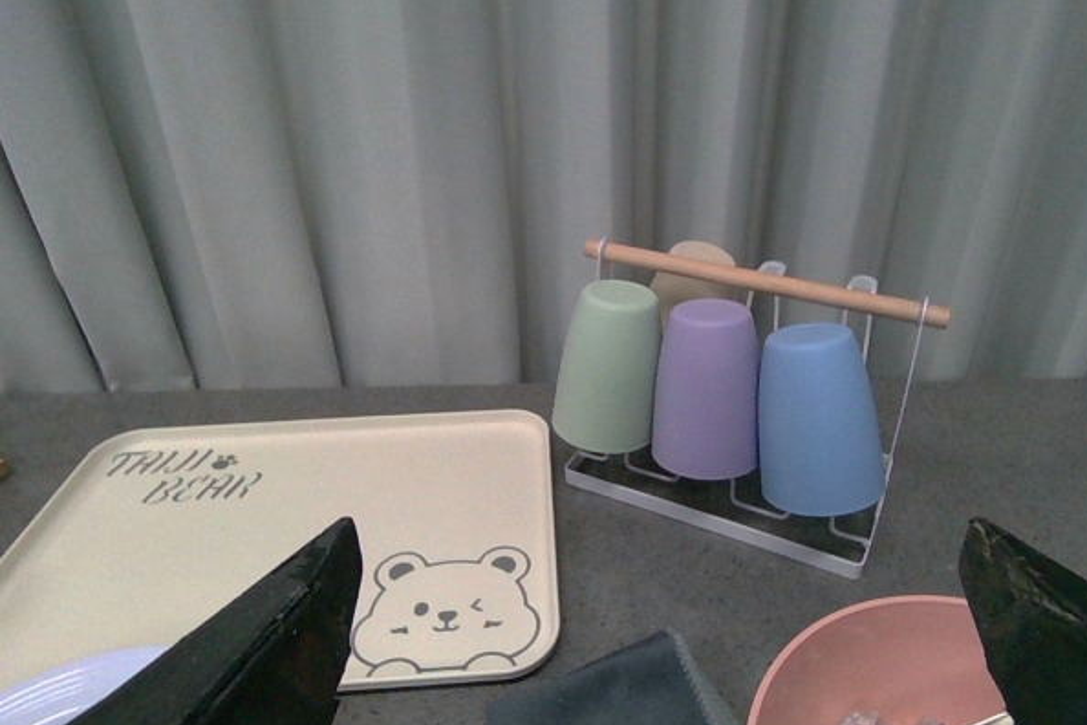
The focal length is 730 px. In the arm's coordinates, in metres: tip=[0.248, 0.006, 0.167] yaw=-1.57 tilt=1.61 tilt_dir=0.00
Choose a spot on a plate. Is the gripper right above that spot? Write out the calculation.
Plate: at (83, 683)
Where the gripper would land: below the image
Offset right in the image ≈ -0.286 m
Offset up in the image ≈ 0.187 m
Image right, in the arm's axes = (cos(yaw), sin(yaw)) = (cos(-1.57), sin(-1.57)) = (0.001, -1.000)
Image up, in the arm's axes = (-sin(yaw), cos(yaw)) = (1.000, 0.001)
Move = offset right · image right + offset up · image up = -0.286 · (0.001, -1.000) + 0.187 · (1.000, 0.001) = (0.187, 0.286) m
Target = tip + move = (0.248, 0.006) + (0.187, 0.286) = (0.435, 0.292) m
Length of the move = √(0.187² + 0.286²) = 0.342 m
Lined up (within 0.02 m)? 0.342 ≥ 0.02, so no
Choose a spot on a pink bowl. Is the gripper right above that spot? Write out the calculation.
Pink bowl: at (879, 703)
Where the gripper would land: below the image
Offset right in the image ≈ 0.130 m
Offset up in the image ≈ 0.163 m
Image right, in the arm's axes = (cos(yaw), sin(yaw)) = (cos(-1.57), sin(-1.57)) = (0.001, -1.000)
Image up, in the arm's axes = (-sin(yaw), cos(yaw)) = (1.000, 0.001)
Move = offset right · image right + offset up · image up = 0.130 · (0.001, -1.000) + 0.163 · (1.000, 0.001) = (0.163, -0.130) m
Target = tip + move = (0.248, 0.006) + (0.163, -0.130) = (0.411, -0.124) m
Length of the move = √(0.163² + (-0.130)²) = 0.208 m
Lined up (within 0.02 m)? 0.208 ≥ 0.02, so no
